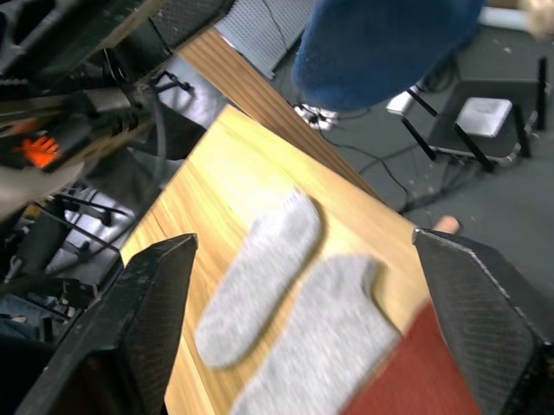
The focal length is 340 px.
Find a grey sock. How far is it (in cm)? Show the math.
Position in the image: (283, 237)
Edge pixels: (205, 363), (307, 196)
Size in pixels = sqrt((307 - 205)^2 + (363 - 196)^2) = 196 px
Physical size ≈ 18.5 cm
Depth = focal length * physical size / size in pixels = 340 * 18.5 / 196 = 32.1 cm
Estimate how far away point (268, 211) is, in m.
0.37
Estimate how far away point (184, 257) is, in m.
0.10
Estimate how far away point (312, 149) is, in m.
0.49
